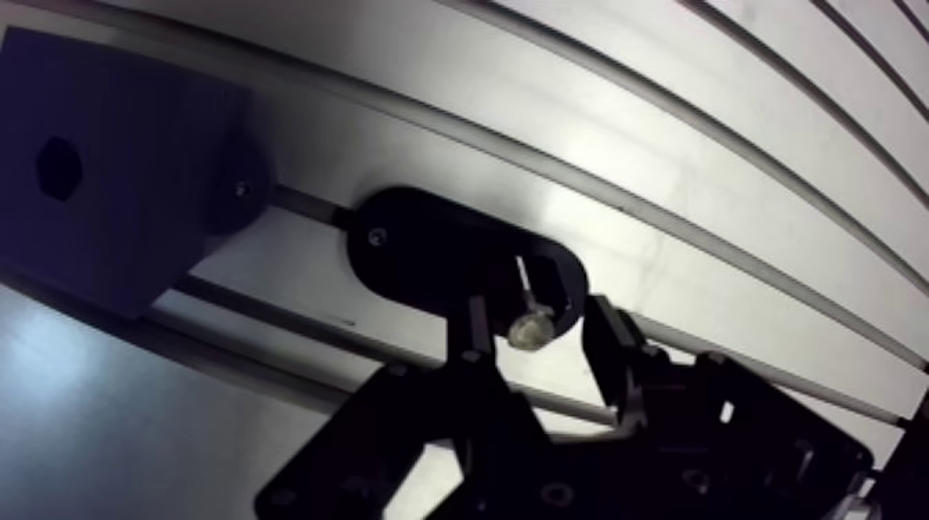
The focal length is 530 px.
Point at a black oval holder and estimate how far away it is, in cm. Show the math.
Location: (415, 242)
Edges: (439, 317), (479, 213)
Span in the image = sqrt((479 - 439)**2 + (317 - 213)**2) = 111 px
True span ~ 4.5 cm
Distance = focal length * true span / span in the image = 530 * 4.5 / 111 = 21.5 cm
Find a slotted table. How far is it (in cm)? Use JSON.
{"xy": [690, 179], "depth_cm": 22.3}
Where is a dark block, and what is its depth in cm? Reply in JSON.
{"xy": [125, 179], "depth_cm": 13.1}
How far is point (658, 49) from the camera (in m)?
0.205
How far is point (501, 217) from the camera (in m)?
0.217
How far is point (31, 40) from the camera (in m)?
0.115
